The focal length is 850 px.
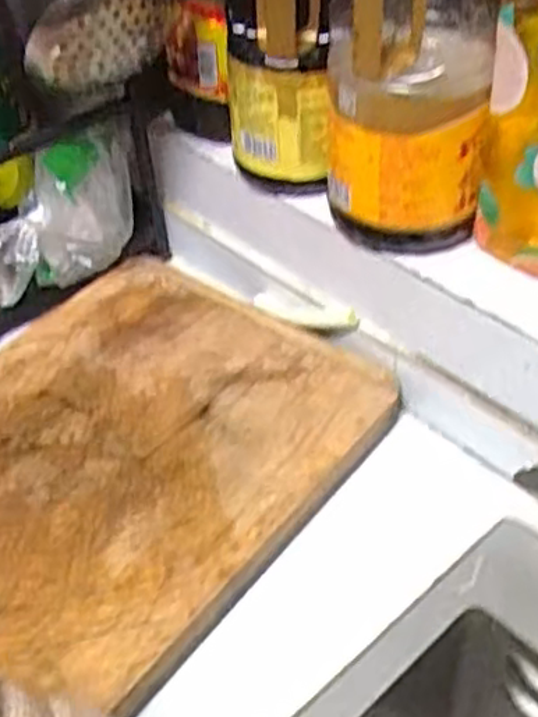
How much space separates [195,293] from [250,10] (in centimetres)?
22.9

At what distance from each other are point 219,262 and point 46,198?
0.159 meters

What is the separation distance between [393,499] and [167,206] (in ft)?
1.099

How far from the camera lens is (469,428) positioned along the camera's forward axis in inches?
24.04

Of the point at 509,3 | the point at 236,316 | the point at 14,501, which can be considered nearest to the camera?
the point at 509,3

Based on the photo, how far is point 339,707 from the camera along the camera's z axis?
0.479 metres

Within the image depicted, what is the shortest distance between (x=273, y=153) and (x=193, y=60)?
130mm

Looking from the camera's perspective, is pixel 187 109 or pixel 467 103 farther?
pixel 187 109

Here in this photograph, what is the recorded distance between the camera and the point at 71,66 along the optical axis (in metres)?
0.575

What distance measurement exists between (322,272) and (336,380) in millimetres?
93

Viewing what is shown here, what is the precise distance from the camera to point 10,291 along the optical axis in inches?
26.67

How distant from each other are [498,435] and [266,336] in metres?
0.190

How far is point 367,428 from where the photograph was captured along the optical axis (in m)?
0.594

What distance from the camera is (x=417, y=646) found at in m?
0.502

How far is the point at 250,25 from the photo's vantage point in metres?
0.583

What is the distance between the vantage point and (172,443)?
0.591 m

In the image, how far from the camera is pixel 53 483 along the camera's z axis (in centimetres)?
57.3

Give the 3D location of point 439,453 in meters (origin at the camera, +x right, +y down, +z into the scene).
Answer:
(0.125, 0.069, 0.629)

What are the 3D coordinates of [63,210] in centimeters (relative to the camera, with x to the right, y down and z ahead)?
(-16.4, -11.8, 67.4)

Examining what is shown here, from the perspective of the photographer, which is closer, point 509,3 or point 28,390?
point 509,3

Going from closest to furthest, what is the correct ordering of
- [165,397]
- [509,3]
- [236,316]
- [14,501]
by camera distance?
[509,3], [14,501], [165,397], [236,316]

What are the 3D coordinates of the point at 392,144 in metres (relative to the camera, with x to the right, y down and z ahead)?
(0.078, -0.136, 0.534)

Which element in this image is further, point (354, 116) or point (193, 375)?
point (193, 375)
